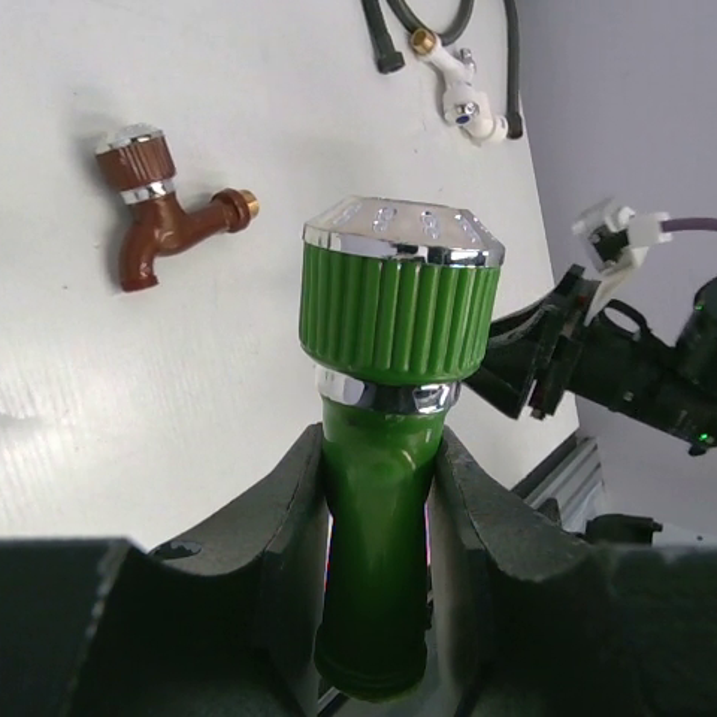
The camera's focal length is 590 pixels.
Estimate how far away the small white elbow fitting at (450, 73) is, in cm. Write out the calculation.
Real size ≈ 13.8 cm
Edges: (427, 30), (487, 140)
Size in pixels = √((487 − 427)² + (140 − 30)²) = 125 px
Distance from the camera = focal length × real size ÷ size in pixels = 590 × 13.8 ÷ 125 = 65.1 cm
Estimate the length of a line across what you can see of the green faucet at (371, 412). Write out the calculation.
Real size ≈ 9.0 cm
Edges: (322, 673), (411, 202)
Size in pixels = √((411 − 322)² + (673 − 202)²) = 479 px
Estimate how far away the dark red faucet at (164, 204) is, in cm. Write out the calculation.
Real size ≈ 6.9 cm
Edges: (119, 133), (190, 245)
Size in pixels = √((190 − 119)² + (245 − 133)²) = 133 px
Distance from the camera = focal length × real size ÷ size in pixels = 590 × 6.9 ÷ 133 = 30.6 cm
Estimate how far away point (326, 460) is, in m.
0.119
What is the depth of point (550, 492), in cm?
77.1
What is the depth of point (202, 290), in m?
0.368
